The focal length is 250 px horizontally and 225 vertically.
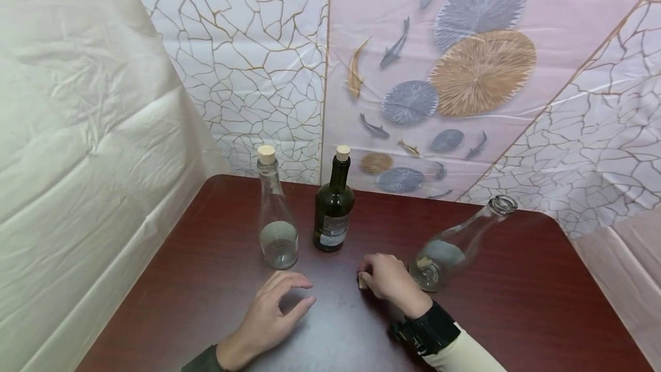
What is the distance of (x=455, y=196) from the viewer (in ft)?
2.295

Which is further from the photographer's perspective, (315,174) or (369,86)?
(315,174)

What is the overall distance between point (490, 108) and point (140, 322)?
0.778 metres

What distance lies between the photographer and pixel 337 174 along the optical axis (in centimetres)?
41.6

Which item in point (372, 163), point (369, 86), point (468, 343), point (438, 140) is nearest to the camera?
point (468, 343)

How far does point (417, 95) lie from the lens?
45.1 centimetres

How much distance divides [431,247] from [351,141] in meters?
0.293

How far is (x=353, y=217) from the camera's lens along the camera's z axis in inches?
26.61

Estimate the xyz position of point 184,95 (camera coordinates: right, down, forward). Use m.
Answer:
(-0.294, -0.210, 0.522)

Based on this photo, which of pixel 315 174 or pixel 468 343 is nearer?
pixel 468 343

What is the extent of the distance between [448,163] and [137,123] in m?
0.639

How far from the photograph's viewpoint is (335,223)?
0.486 m

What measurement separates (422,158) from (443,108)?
14.3cm

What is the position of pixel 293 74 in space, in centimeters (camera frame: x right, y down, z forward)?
(-5.7, -22.6, 45.6)

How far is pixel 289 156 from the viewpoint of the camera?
2.084ft

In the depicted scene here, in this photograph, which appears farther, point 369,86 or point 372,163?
point 372,163

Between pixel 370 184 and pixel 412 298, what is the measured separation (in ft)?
1.167

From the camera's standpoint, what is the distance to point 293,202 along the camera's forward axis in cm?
76.6

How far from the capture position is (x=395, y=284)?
1.386 feet

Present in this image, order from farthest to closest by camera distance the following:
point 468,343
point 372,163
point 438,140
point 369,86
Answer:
point 372,163
point 438,140
point 369,86
point 468,343

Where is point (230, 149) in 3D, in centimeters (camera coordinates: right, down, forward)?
(-24.3, -10.3, 64.3)

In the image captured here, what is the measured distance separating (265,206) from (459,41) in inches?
15.99

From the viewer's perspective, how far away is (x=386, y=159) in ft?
1.972
